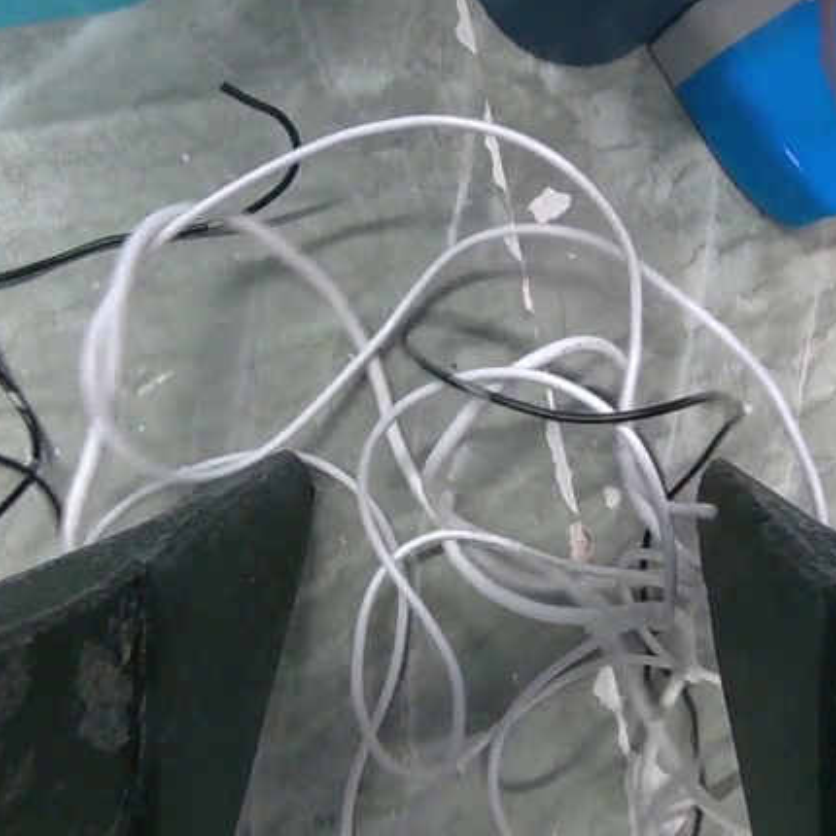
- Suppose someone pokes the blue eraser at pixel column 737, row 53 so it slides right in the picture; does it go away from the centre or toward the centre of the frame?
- Away from the centre.
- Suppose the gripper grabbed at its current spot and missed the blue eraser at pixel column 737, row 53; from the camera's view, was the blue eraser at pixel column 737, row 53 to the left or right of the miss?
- Right.
